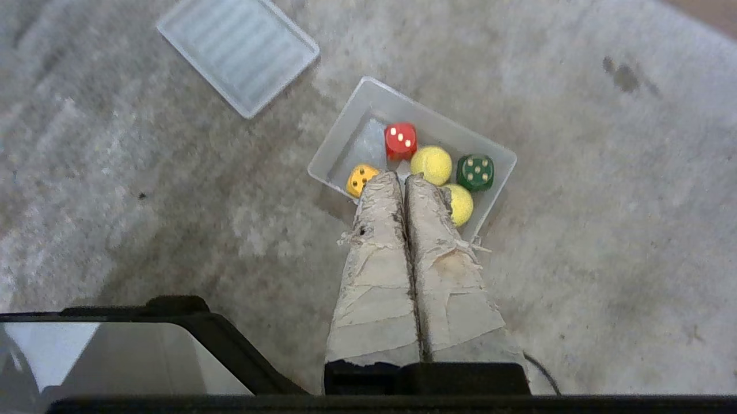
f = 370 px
How wide is the green die at (474,174) where the fingers would close on it (cm)? Return JSON. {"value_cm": 5.5}
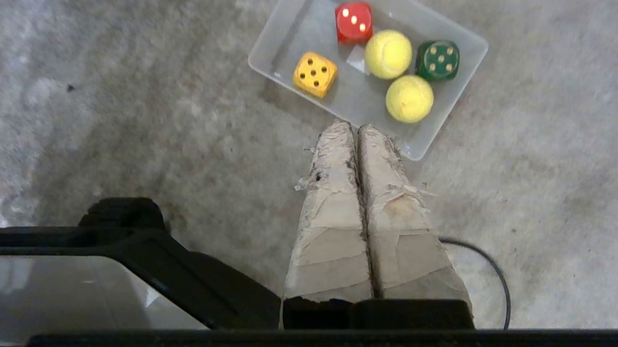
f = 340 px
How wide is the yellow die at (315,68) where the fingers would close on it (cm)? Return JSON. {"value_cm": 5.3}
